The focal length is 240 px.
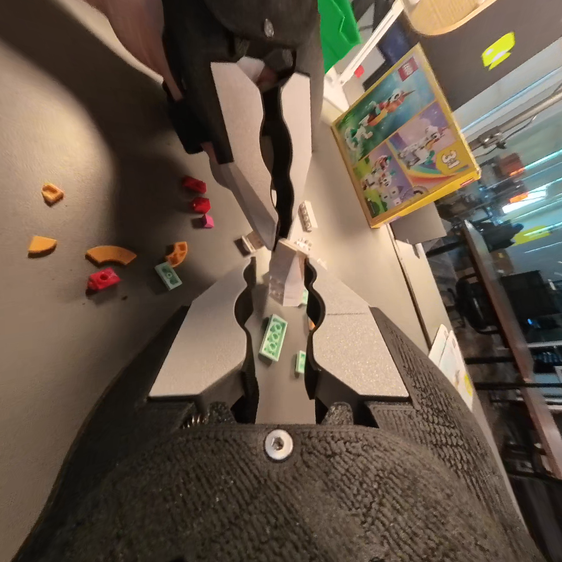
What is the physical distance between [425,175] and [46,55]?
14.86 inches

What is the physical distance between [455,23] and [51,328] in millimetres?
532

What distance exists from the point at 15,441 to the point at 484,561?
143 millimetres

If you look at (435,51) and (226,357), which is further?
(435,51)

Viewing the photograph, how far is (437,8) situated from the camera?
0.316 meters

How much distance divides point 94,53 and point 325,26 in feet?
0.747

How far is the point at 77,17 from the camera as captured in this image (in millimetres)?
159

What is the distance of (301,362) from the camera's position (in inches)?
7.40

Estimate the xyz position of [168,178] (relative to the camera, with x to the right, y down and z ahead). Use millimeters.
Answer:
(-80, -72, 167)

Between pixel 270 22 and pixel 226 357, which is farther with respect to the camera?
pixel 270 22

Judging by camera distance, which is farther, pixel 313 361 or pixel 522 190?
pixel 522 190

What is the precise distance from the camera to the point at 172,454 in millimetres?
49

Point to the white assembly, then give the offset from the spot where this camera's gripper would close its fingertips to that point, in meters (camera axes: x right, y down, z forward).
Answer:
(286, 279), offset (0.004, 0.013, 0.010)

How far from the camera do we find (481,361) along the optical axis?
201.6 cm

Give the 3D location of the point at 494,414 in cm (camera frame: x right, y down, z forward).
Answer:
(292.6, 182.5, 323.5)

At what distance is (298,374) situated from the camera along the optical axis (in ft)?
0.618

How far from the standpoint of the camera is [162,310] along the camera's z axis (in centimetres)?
13.7

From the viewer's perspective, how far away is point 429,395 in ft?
0.207
